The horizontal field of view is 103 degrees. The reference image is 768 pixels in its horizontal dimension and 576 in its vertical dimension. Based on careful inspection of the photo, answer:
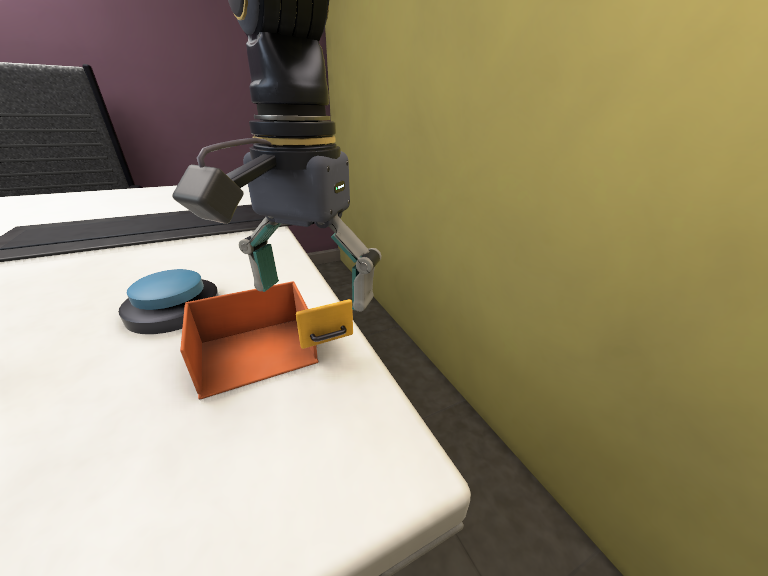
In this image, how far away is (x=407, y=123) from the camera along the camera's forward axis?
1.205m

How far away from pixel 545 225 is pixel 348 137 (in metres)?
1.354

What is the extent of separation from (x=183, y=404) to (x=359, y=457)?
0.638 feet

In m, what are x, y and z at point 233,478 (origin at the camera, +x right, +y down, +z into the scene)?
(-0.126, 0.159, 0.257)

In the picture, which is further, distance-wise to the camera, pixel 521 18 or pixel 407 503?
pixel 521 18

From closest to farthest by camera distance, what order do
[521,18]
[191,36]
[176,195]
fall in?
[176,195] → [521,18] → [191,36]

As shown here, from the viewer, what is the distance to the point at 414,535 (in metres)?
0.232

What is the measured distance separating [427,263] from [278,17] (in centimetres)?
112.7

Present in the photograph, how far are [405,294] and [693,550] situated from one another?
1154mm

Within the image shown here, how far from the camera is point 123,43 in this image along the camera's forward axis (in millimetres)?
1416

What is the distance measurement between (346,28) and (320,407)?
5.979ft

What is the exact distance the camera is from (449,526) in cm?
25.7

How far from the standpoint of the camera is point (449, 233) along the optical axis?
3.653 feet

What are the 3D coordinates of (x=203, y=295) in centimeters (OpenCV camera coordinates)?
(-27.3, 1.1, 46.6)

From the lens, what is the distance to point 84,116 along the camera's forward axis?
4.439ft

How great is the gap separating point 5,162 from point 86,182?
10.00 inches

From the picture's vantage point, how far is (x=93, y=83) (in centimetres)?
132.4

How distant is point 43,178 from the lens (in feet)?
4.539

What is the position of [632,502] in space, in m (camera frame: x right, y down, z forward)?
(0.575, 0.497, 0.714)

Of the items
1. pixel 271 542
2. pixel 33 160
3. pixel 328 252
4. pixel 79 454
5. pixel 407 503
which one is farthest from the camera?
pixel 328 252

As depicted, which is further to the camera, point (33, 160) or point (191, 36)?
point (191, 36)

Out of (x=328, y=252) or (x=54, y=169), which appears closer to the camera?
(x=54, y=169)

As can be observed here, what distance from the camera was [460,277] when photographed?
3.640ft
